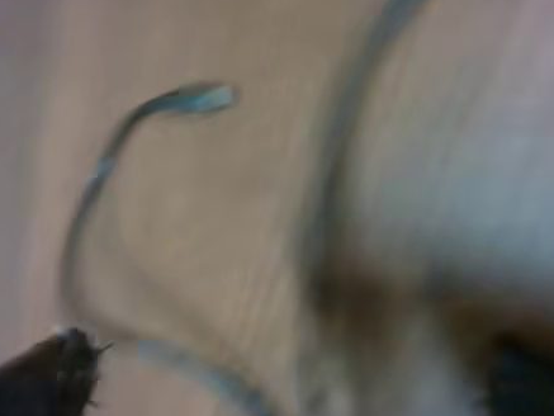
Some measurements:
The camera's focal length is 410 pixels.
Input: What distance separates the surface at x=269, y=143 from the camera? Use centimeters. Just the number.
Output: 13.4
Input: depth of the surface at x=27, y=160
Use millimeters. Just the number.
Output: 284
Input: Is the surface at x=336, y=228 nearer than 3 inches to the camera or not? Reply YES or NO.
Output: NO
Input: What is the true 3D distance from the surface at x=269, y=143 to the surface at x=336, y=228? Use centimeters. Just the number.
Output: 3.7
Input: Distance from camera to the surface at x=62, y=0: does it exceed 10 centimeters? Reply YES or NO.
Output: YES
